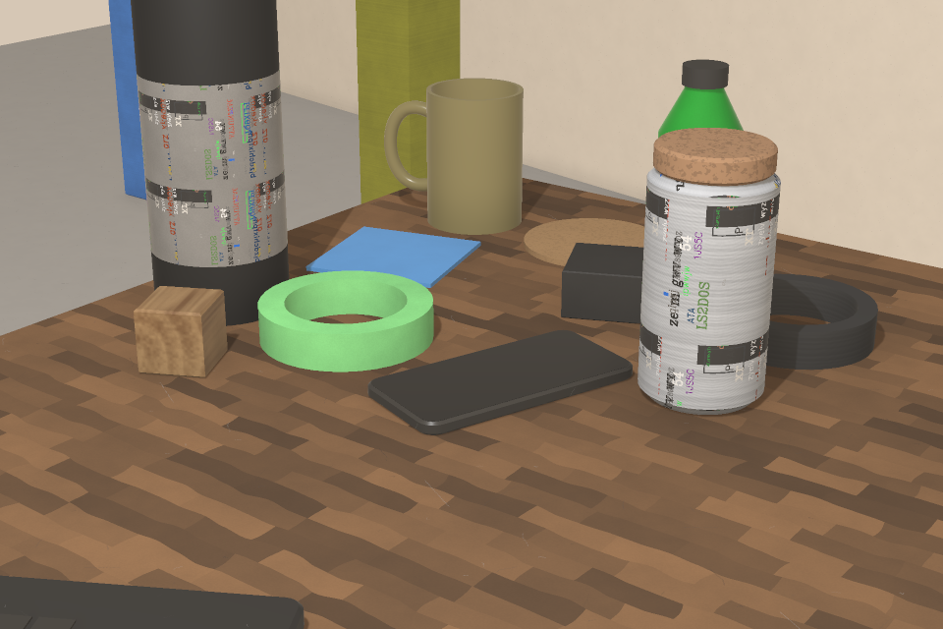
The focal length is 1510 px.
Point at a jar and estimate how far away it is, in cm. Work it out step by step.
Location: (708, 269)
Edge pixels: (702, 414), (716, 127)
Size in pixels = √((716 - 702)² + (414 - 127)²) = 287 px
Physical size ≈ 15.7 cm
Distance = focal length · physical size / size in pixels = 1510 · 15.7 / 287 = 82.6 cm
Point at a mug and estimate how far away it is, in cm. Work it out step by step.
Location: (468, 154)
Edge pixels: (452, 232), (454, 79)
Size in pixels = √((454 - 452)² + (232 - 79)²) = 153 px
Physical size ≈ 11.9 cm
Distance = focal length · physical size / size in pixels = 1510 · 11.9 / 153 = 117.4 cm
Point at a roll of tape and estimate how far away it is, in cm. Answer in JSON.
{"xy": [820, 339], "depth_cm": 89.1}
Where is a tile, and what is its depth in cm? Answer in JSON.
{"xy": [397, 255], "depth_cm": 107.7}
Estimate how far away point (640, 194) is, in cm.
412.4
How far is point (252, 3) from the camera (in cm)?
90.0
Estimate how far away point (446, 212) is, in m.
1.129
